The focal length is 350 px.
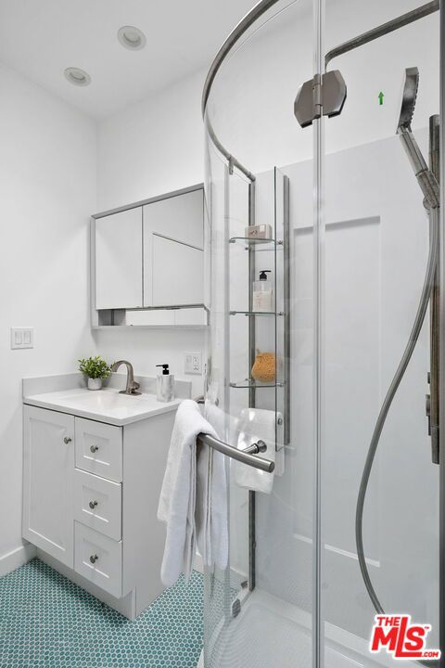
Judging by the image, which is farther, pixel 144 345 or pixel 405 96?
pixel 144 345

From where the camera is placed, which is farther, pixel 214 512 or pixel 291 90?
pixel 214 512

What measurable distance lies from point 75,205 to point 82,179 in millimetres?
178

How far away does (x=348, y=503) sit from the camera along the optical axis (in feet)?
2.16

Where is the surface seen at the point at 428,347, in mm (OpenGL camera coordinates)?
(345, -22, -586)

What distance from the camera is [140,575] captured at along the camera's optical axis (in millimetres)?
1458

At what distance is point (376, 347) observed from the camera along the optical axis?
0.63 metres

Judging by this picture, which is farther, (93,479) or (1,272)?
(1,272)

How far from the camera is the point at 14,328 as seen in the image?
5.86 feet

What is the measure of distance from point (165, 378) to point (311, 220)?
1236 mm

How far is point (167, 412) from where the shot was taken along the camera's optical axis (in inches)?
65.3

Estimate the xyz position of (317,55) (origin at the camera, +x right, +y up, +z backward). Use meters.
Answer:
(0.18, 0.52, -0.65)

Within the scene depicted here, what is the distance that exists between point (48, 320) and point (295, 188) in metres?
1.68

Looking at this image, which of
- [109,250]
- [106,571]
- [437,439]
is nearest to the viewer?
[437,439]

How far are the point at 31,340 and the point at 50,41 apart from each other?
142cm

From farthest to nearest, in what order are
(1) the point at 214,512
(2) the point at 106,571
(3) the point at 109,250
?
(3) the point at 109,250, (2) the point at 106,571, (1) the point at 214,512

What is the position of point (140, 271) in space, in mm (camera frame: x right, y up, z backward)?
(-452, 345, -1933)

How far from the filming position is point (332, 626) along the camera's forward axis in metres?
0.66

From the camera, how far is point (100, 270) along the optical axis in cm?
213

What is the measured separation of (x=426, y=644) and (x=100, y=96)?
2.54 meters

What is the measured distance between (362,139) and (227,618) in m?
1.17

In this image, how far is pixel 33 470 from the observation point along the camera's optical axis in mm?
1757

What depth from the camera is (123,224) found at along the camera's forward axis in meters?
2.01
